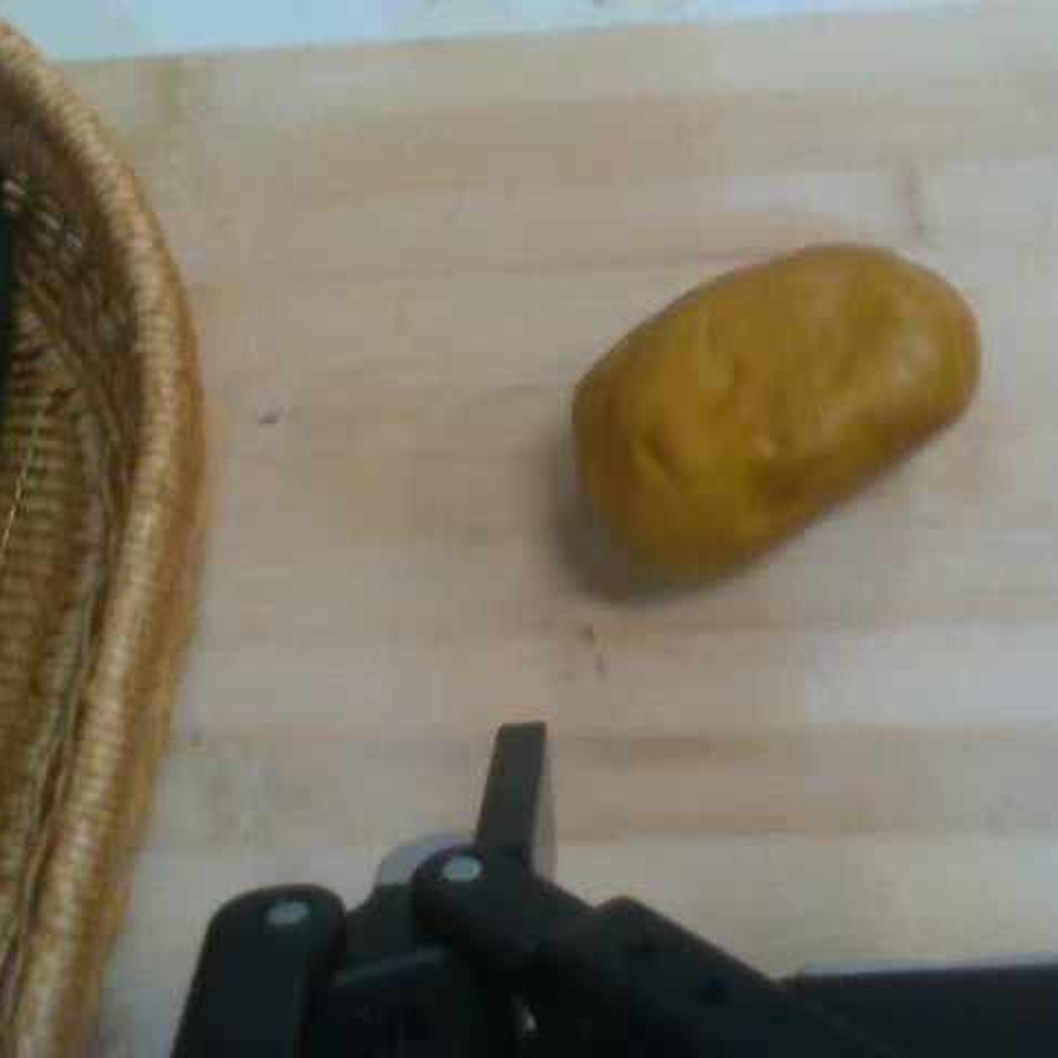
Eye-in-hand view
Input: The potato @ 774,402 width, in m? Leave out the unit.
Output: 0.054
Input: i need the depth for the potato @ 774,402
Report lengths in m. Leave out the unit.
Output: 0.270
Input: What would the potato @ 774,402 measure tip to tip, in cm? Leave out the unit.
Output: 8.9
